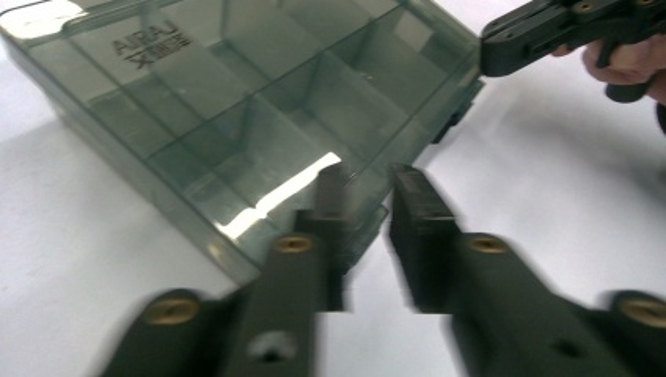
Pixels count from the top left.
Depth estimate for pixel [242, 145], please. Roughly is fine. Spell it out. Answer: One hundred sixty millimetres
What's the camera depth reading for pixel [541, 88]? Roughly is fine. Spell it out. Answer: Three hundred four millimetres
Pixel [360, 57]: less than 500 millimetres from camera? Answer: Yes
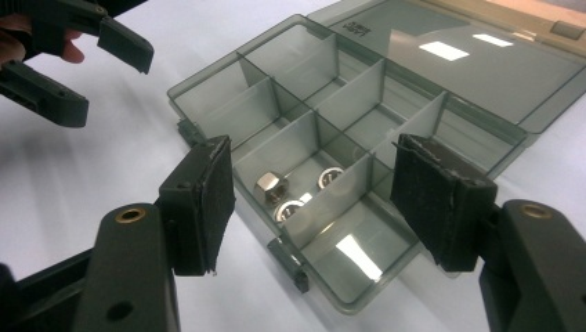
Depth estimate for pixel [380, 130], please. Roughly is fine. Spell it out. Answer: Two hundred twenty-three millimetres
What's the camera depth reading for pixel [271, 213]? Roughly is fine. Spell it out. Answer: One hundred ninety-seven millimetres
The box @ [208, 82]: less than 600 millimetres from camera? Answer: Yes
